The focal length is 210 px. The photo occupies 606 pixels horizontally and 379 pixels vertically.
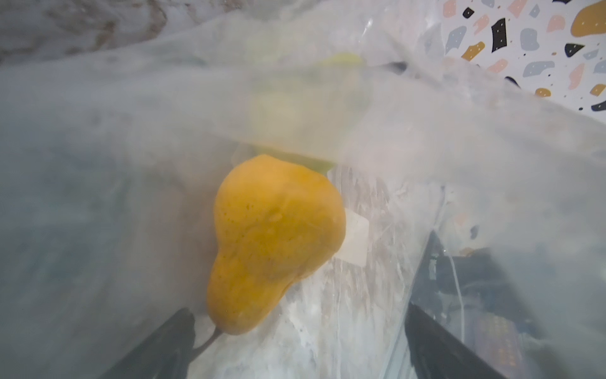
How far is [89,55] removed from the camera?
0.099 metres

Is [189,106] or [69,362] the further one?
[189,106]

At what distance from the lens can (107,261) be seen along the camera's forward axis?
0.093m

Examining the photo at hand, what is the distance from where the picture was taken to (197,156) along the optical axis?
0.419 feet

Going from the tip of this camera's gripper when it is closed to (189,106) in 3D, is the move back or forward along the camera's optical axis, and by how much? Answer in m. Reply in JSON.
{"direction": "forward", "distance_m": 0.034}

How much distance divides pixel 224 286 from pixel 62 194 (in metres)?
0.075

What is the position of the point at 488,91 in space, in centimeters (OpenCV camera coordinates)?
(43.0, -22.3, 48.2)

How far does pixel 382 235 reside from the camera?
0.289 m

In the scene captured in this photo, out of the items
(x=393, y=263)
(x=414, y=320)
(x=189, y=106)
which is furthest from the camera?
(x=393, y=263)

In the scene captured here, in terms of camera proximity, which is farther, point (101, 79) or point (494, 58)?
point (494, 58)

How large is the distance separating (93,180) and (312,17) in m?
0.262

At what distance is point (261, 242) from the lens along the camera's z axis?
0.321 feet

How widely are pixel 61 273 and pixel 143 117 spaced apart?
7.4 centimetres

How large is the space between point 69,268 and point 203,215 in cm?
5.6

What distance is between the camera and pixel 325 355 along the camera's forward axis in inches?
7.07

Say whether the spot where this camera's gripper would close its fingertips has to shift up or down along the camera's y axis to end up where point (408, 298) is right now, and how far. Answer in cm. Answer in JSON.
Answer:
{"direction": "down", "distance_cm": 9.3}

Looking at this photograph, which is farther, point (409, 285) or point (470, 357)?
point (409, 285)

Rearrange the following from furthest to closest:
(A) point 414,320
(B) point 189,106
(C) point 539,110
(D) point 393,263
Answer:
(C) point 539,110 → (D) point 393,263 → (B) point 189,106 → (A) point 414,320

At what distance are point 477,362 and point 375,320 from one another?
0.205m

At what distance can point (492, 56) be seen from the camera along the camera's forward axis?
1.556 feet

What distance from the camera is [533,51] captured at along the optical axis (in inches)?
17.31

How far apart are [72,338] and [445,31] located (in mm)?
732

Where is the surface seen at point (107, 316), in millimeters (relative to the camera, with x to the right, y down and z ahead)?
(-82, 48, 91)

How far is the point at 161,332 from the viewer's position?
3.11 inches

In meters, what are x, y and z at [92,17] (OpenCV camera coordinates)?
(-0.099, -0.081, 0.102)

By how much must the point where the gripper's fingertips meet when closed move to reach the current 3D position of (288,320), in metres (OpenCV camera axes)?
(-0.008, 0.035, 0.063)

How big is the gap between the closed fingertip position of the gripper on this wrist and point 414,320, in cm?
4.7
